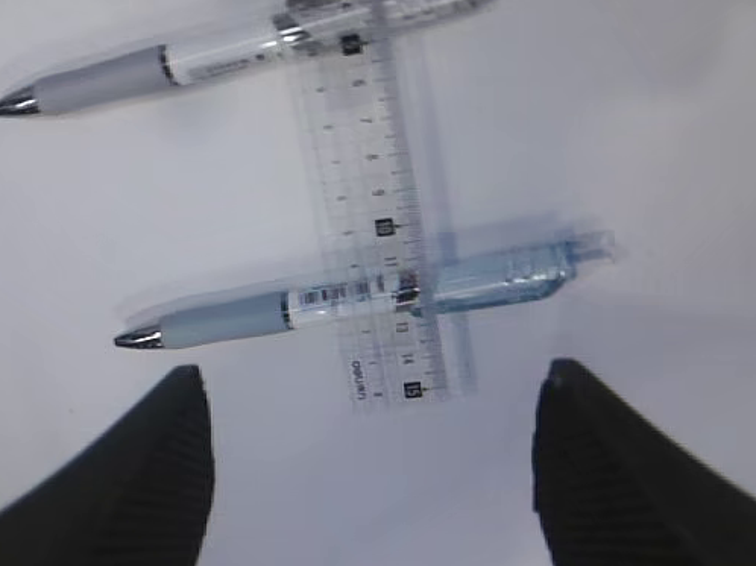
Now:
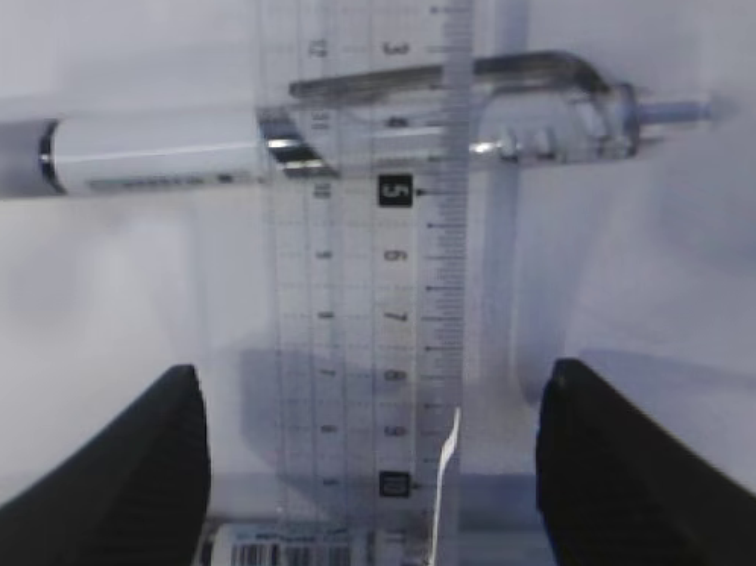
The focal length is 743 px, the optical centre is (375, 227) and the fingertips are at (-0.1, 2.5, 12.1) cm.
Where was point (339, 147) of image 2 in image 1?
[317, 26]
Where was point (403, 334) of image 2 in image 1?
[371, 130]
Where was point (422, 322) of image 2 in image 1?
[380, 121]
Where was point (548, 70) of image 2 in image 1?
out of view
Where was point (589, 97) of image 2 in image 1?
out of view
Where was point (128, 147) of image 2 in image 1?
[207, 47]
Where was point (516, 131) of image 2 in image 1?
[408, 1]
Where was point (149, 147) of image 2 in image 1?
[218, 45]
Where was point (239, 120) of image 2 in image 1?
[263, 24]
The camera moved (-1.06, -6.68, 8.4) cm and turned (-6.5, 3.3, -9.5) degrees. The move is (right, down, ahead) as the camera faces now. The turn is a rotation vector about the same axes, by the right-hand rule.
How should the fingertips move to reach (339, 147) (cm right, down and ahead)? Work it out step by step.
In image 1: (317, 26)
Lens distortion: small
With the camera's turn undone = (317, 26) rotated by (6.5, -3.3, 9.5) degrees = (313, -80)
Disparity in y = -80 - 147 = -227 px
Pixels from centre = -80 - 227 = -307 px
Depth = (focal length × move down - pixels from centre × move ahead) / disparity = (743 × (-6.68) - (-307) × 8.4) / (-227) = (-4963.24 - (-2578.8)) / (-227) = -2384.44 / (-227) = 10.5 cm
Right of the camera = (x - centre x) × depth / focal length = (339 - 375) × 10.5 / 743 = -0.5 cm
Down from the camera = (y - centre y) × depth / focal length = (147 - 227) × 10.5 / 743 = -1.1 cm
From the fingertips = (right, down, depth) - fingertips = (-0.5, -1.1, 10.5) - (-0.1, 2.5, 12.1) = (-0.4, -3.6, -1.6) cm
Between the fingers? no
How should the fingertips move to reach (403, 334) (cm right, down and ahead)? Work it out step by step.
In image 1: (371, 130)
Lens distortion: small
With the camera's turn undone = (371, 130) rotated by (6.5, -3.3, 9.5) degrees = (351, 40)
Disparity in y = 40 - 334 = -294 px
Pixels from centre = 40 - 227 = -187 px
Depth = (focal length × move down - pixels from centre × move ahead) / disparity = (743 × (-6.68) - (-187) × 8.4) / (-294) = (-4963.24 - (-1570.8)) / (-294) = -3392.44 / (-294) = 11.5 cm
Right of the camera = (x - centre x) × depth / focal length = (403 - 375) × 11.5 / 743 = 0.4 cm
Down from the camera = (y - centre y) × depth / focal length = (334 - 227) × 11.5 / 743 = 1.7 cm
From the fingertips = (right, down, depth) - fingertips = (0.4, 1.7, 11.5) - (-0.1, 2.5, 12.1) = (0.5, -0.8, -0.6) cm
Between the fingers? maybe
